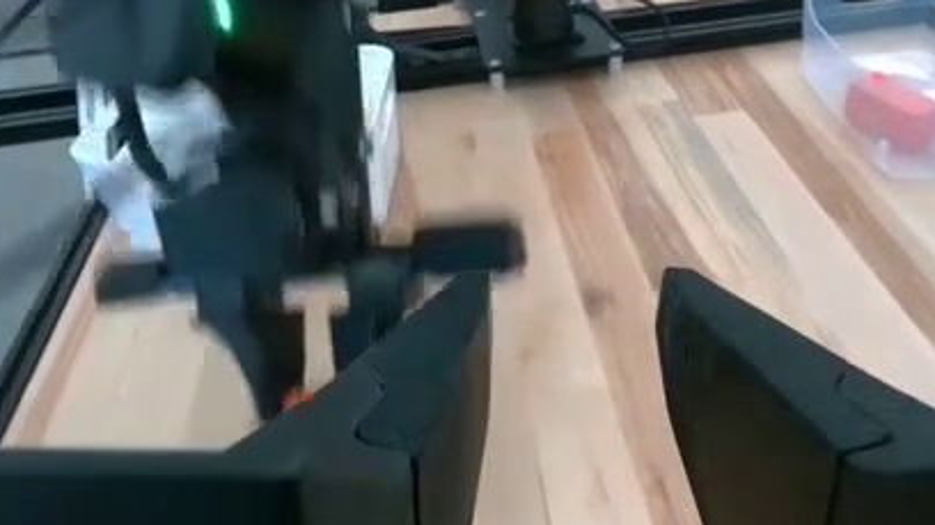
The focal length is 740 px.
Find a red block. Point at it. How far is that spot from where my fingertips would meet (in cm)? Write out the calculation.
Where the fingertips would meet: at (580, 304), depth ≈ 10.9 cm
Red block: at (892, 113), depth ≈ 50.2 cm
Ahead = object depth − fingertip depth = 50.2 − 10.9 = 39.3 cm
Right of the fingertips ≈ 25.1 cm
Down from the fingertips ≈ -6.3 cm
Straight-line distance = √(ahead² + right² + down²) = √(39.3² + 25.1² + (-6.3)²) = 47.1 cm
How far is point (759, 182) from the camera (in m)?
0.521
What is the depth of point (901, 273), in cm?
43.8
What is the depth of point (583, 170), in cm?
54.6
